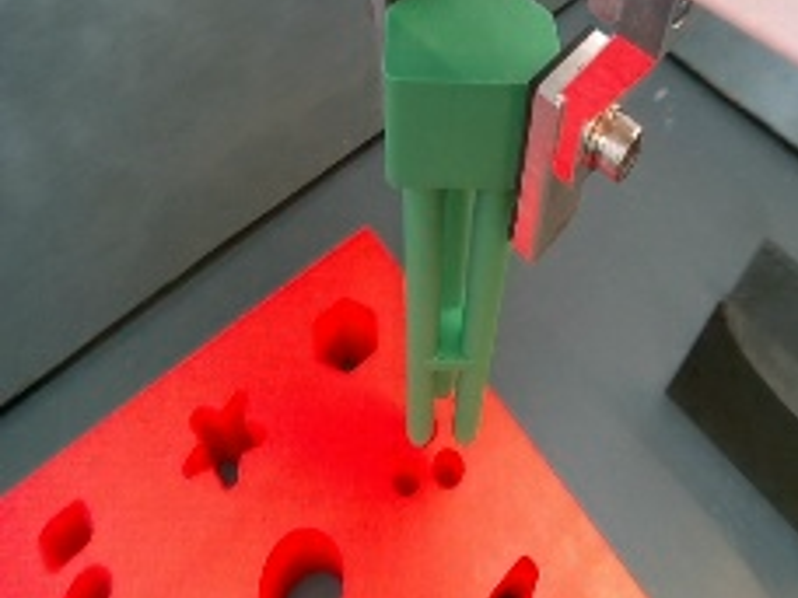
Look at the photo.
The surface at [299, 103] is 0.038m above the table.
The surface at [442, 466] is 0.037m above the table.
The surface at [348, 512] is 0.049m above the table.
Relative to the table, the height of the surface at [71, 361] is 0.000m.
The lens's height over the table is 0.297m.
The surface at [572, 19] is 0.000m above the table.
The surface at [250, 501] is 0.049m above the table.
